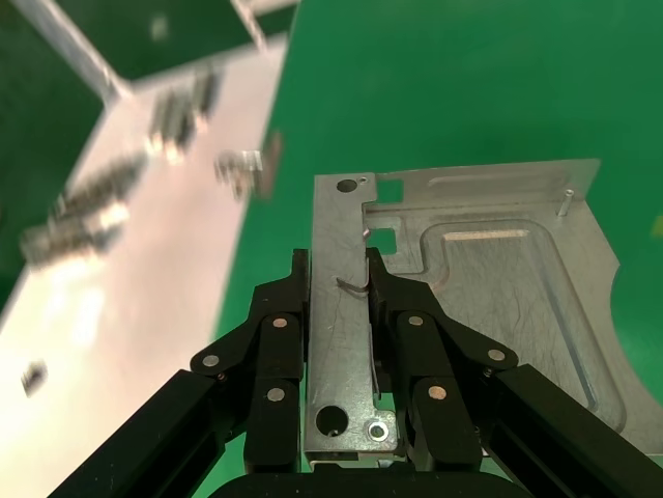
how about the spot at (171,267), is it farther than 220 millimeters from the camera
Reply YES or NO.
YES
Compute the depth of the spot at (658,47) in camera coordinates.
about 34 centimeters
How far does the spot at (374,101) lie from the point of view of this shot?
about 41 centimeters
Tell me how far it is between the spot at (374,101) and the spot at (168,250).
about 32 centimeters
